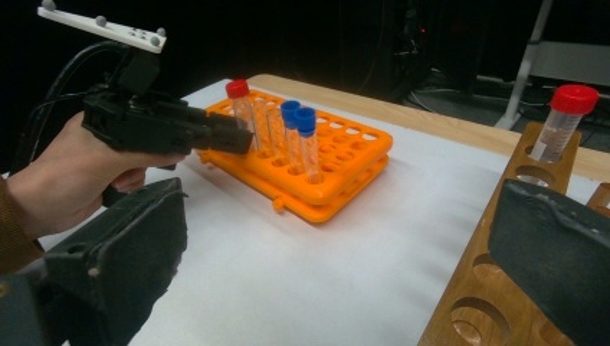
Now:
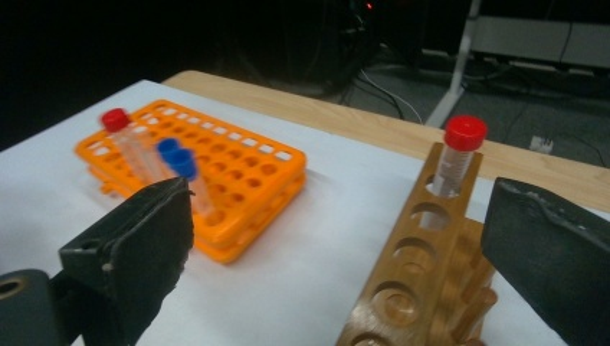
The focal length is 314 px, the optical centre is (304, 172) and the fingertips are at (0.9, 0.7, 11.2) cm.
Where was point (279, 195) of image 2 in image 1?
[366, 170]
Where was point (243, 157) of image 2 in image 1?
[332, 136]
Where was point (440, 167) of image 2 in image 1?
[544, 134]
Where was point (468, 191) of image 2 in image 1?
[570, 161]
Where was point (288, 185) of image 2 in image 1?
[373, 163]
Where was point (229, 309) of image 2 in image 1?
[323, 261]
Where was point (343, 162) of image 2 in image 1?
[420, 151]
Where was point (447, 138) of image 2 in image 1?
[556, 102]
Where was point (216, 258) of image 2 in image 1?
[310, 217]
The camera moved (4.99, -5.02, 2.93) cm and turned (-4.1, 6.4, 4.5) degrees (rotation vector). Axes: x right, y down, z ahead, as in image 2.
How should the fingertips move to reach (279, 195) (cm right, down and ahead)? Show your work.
Match in image 1: (366, 170)
Lens distortion: small
With the camera's turn undone = (366, 170) rotated by (4.1, -6.4, -4.5) degrees = (329, 144)
Disparity in y = 144 − 195 = -51 px
Pixels from centre = 144 − 172 = -28 px
Depth = (focal length × move down − pixels from centre × move ahead) / disparity = (314 × (-5.02) − (-28) × 2.93) / (-51) = (-1576.28 − (-82.04)) / (-51) = -1494.24 / (-51) = 29.3 cm
Right of the camera = (x − centre x) × depth / focal length = (279 − 304) × 29.3 / 314 = -2.3 cm
Down from the camera = (y − centre y) × depth / focal length = (195 − 172) × 29.3 / 314 = 2.1 cm
From the fingertips = (right, down, depth) − fingertips = (-2.3, 2.1, 29.3) − (0.9, 0.7, 11.2) = (-3.2, 1.4, 18.1) cm
If I closed now, would that point be between the fingertips? no
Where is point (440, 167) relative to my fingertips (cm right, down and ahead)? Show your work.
Match in image 1: (544, 134)
Lens distortion: small
With the camera's turn undone = (544, 134) rotated by (4.1, -6.4, -4.5) degrees = (491, 98)
Disparity in y = 98 − 167 = -69 px
Pixels from centre = 98 − 172 = -74 px
Depth = (focal length × move down − pixels from centre × move ahead) / disparity = (314 × (-5.02) − (-74) × 2.93) / (-69) = (-1576.28 − (-216.82)) / (-69) = -1359.46 / (-69) = 19.7 cm
Right of the camera = (x − centre x) × depth / focal length = (440 − 304) × 19.7 / 314 = 8.5 cm
Down from the camera = (y − centre y) × depth / focal length = (167 − 172) × 19.7 / 314 = -0.3 cm
From the fingertips = (right, down, depth) − fingertips = (8.5, -0.3, 19.7) − (0.9, 0.7, 11.2) = (7.6, -1.0, 8.5) cm
If I closed now, would that point be between the fingertips? no
